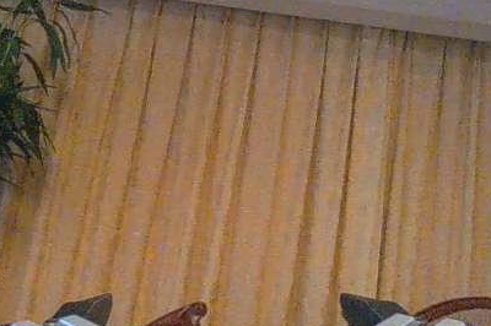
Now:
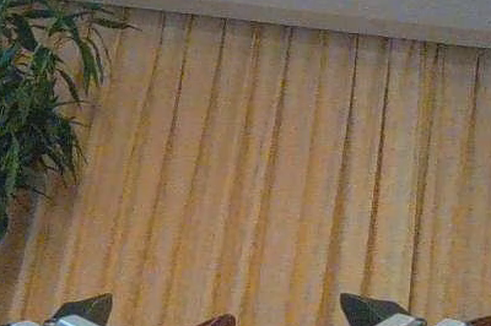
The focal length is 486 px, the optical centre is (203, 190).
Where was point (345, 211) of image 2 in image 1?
[315, 198]
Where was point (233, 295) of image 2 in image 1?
[205, 283]
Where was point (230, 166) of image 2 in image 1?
[201, 153]
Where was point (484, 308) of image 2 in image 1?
[448, 291]
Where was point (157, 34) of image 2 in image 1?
[127, 19]
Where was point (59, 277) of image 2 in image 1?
[27, 267]
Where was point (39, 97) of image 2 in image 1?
[4, 81]
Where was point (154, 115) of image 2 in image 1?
[123, 102]
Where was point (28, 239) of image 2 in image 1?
out of view
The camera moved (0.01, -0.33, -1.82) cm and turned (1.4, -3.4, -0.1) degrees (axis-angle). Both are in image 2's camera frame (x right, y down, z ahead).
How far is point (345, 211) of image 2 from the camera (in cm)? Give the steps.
Match in image 1: (315, 198)
Lens distortion: small
With the camera's turn undone = (315, 198) rotated by (-1.4, 3.4, 0.1) degrees = (346, 210)
Shift in x = 346 − 345 = 1 px, too small to triangulate
Depth by eye ≈ 229.0 cm
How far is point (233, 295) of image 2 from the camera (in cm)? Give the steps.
Match in image 1: (205, 283)
Lens distortion: small
With the camera's turn undone = (205, 283) rotated by (-1.4, 3.4, 0.1) degrees = (234, 296)
Shift in x = 234 − 233 = 1 px, too small to triangulate
Depth by eye ≈ 228.8 cm
